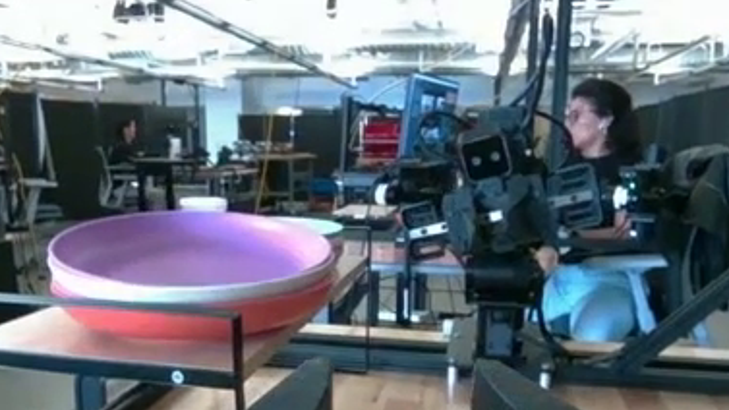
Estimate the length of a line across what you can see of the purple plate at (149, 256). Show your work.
Actual size ≈ 18.5 cm
Edges: (49, 257), (331, 257)
Apparent size = 331 − 49 = 282 px
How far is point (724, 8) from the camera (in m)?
4.483
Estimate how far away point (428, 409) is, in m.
0.668
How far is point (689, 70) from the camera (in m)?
4.682
